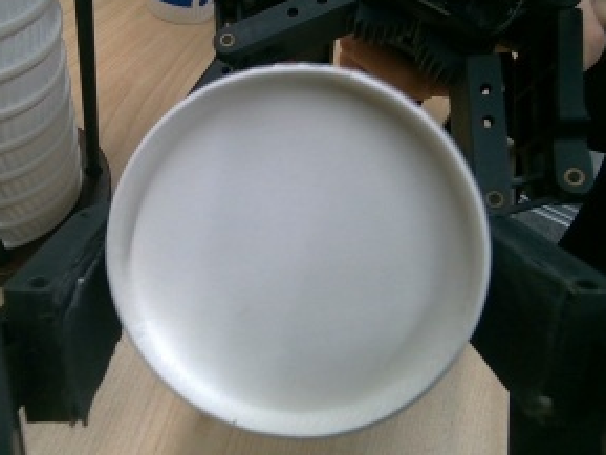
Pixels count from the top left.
The width across the white paper cup @ [300, 240] works out to 56 mm.
Looking through the camera, the white paper cup @ [300, 240] is about 72 mm away.
